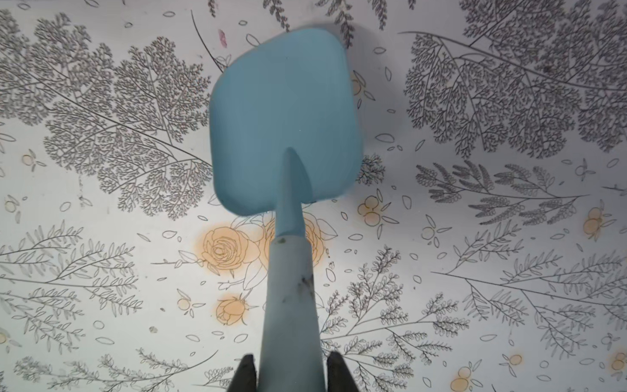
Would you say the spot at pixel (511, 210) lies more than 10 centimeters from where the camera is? Yes
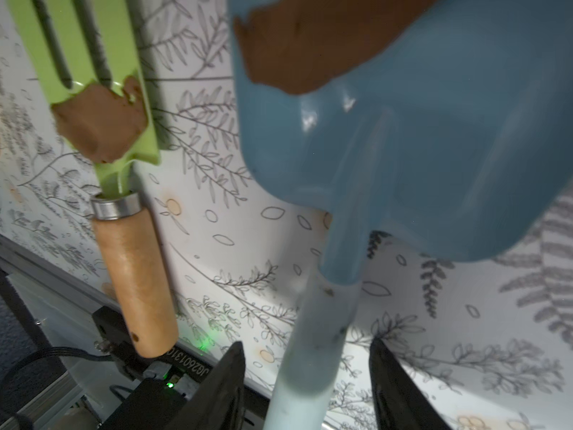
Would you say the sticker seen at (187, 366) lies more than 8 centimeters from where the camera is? Yes
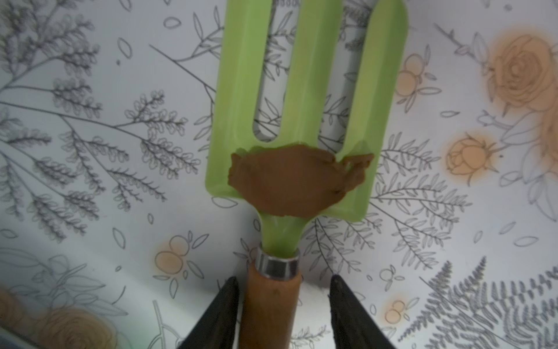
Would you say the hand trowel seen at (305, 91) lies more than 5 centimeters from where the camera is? Yes
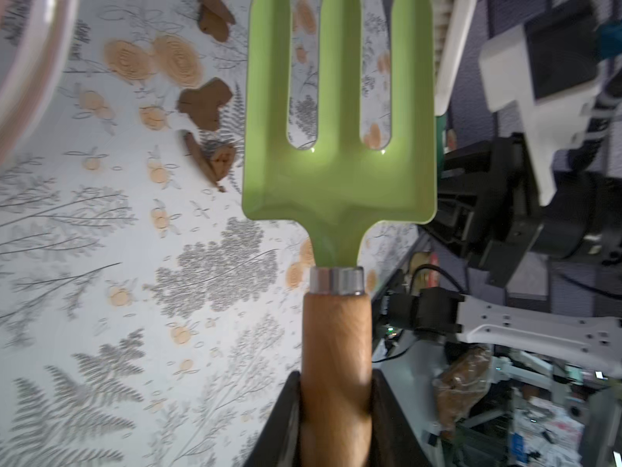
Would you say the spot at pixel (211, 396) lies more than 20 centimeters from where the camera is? Yes
